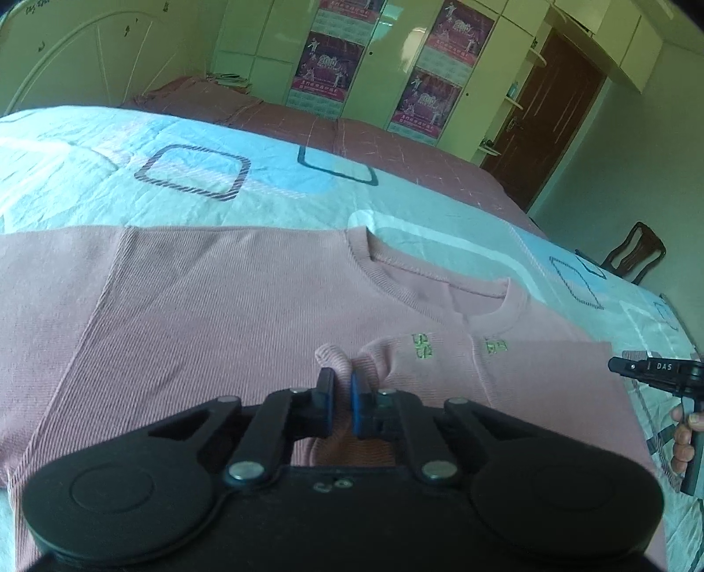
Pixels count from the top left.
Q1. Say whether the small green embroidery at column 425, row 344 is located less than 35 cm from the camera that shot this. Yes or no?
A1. yes

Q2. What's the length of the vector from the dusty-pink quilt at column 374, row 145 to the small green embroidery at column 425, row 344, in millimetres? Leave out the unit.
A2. 1301

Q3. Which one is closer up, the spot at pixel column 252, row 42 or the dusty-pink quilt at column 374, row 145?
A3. dusty-pink quilt at column 374, row 145

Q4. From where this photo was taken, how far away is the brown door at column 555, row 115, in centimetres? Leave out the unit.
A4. 231.3

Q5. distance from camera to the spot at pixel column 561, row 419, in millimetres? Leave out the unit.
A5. 211

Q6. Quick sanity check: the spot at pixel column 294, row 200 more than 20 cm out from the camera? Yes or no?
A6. yes

